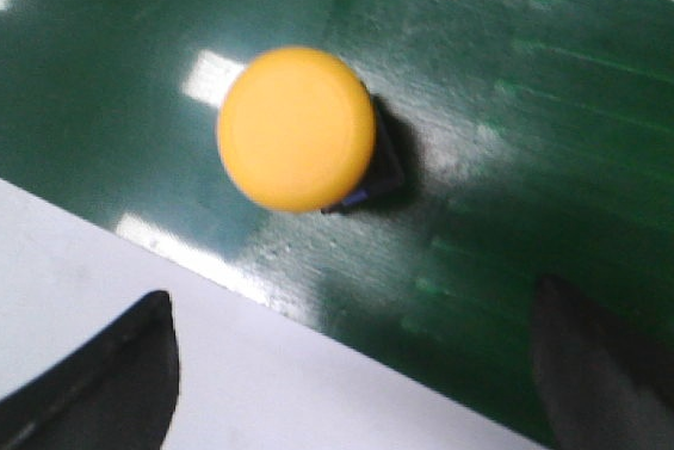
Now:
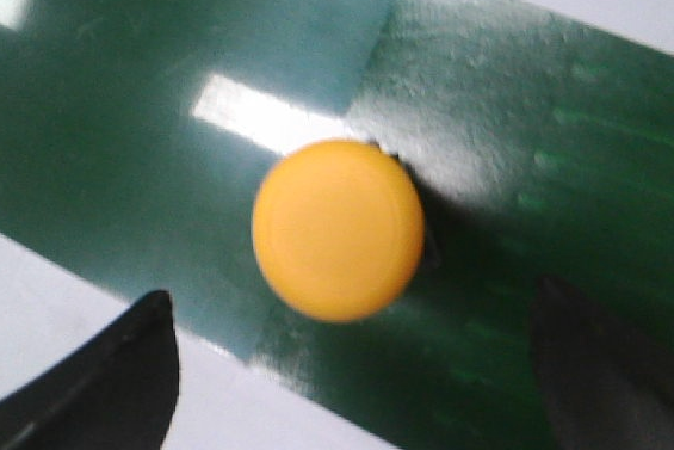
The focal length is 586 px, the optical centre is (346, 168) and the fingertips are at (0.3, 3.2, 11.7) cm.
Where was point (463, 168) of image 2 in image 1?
[426, 98]
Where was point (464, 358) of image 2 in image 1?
[429, 273]
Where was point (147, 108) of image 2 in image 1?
[125, 48]
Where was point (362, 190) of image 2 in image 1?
[316, 93]
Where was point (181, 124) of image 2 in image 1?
[158, 63]
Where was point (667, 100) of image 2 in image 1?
[619, 26]
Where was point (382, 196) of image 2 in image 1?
[335, 98]
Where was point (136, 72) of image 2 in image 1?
[113, 14]
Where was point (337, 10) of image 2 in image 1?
out of view
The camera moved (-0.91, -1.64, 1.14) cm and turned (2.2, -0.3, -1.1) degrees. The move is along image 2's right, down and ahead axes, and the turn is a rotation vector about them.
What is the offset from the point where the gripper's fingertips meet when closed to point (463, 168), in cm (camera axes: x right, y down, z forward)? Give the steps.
Same point in image 1: (426, 98)
Lens distortion: small
Without the rotation = (426, 98) rotated by (-2.2, 0.3, 1.1) degrees = (430, 122)
Disparity in y = 122 − 168 = -46 px
Pixels from centre = 122 − 168 = -46 px
Depth = (focal length × move down − pixels from centre × move ahead) ÷ disparity = (586 × (-1.64) − (-46) × 1.14) ÷ (-46) = (-961.04 − (-52.44)) ÷ (-46) = -908.6 ÷ (-46) = 19.8 cm
Right of the camera = (x − centre x) × depth ÷ focal length = (463 − 346) × 19.8 ÷ 586 = 4.0 cm
Down from the camera = (y − centre y) × depth ÷ focal length = (168 − 168) × 19.8 ÷ 586 = 0.0 cm
Offset = (right, down, depth) − fingertips = (4.0, 0.0, 19.8) − (0.3, 3.2, 11.7) = (3.7, -3.2, 8.1) cm
Would the fingertips close on that exact spot? no
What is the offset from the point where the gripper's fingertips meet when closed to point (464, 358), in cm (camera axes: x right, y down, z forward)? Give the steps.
Same point in image 1: (429, 273)
Lens distortion: small
Without the rotation = (429, 273) rotated by (-2.2, 0.3, 1.1) degrees = (431, 298)
Disparity in y = 298 − 358 = -60 px
Pixels from centre = 298 − 168 = 130 px
Depth = (focal length × move down − pixels from centre × move ahead) ÷ disparity = (586 × (-1.64) − 130 × 1.14) ÷ (-60) = (-961.04 − 148.2) ÷ (-60) = -1109.24 ÷ (-60) = 18.5 cm
Right of the camera = (x − centre x) × depth ÷ focal length = (464 − 346) × 18.5 ÷ 586 = 3.7 cm
Down from the camera = (y − centre y) × depth ÷ focal length = (358 − 168) × 18.5 ÷ 586 = 6.0 cm
Offset = (right, down, depth) − fingertips = (3.7, 6.0, 18.5) − (0.3, 3.2, 11.7) = (3.4, 2.8, 6.8) cm
Would the fingertips close on that exact spot? no
